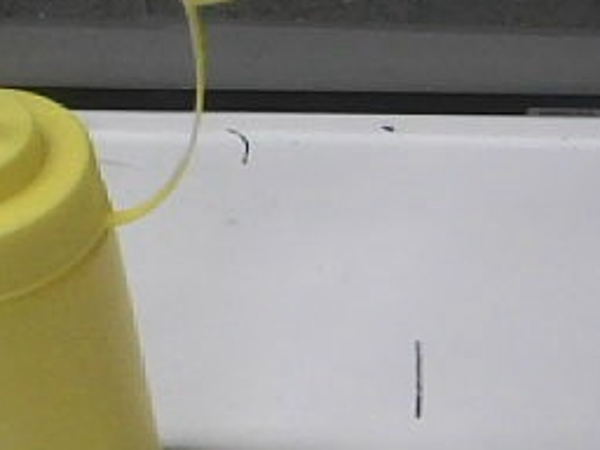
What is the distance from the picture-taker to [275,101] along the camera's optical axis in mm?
578

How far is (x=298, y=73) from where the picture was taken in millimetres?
566

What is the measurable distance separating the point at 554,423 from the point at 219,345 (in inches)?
5.28

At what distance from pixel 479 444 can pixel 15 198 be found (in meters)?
0.21

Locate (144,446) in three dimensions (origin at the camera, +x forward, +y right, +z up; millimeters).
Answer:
(360, -47, -67)

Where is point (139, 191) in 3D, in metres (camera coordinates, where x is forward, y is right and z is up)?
(0.532, -0.071, 0.015)

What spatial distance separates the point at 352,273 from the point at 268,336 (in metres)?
0.05

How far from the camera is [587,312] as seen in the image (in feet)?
1.52

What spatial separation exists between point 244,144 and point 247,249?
0.07 metres

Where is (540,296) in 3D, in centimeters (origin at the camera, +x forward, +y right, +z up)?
(47.3, 10.0, -3.0)

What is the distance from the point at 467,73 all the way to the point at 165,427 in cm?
23.4

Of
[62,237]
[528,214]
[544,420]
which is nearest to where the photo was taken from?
[62,237]

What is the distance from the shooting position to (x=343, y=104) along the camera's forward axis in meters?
0.58

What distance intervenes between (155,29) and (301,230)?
12.4 cm

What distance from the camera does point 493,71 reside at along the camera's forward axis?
0.56 metres

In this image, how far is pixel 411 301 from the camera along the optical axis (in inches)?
18.67

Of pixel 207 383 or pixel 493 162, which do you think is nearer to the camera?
pixel 207 383

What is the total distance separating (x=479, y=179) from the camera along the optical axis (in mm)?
528

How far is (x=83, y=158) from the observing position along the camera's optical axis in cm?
29.0

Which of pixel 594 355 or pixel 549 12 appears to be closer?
pixel 594 355

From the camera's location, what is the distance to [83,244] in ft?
0.96

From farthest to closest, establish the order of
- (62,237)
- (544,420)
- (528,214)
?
(528,214), (544,420), (62,237)

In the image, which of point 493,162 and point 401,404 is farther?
point 493,162
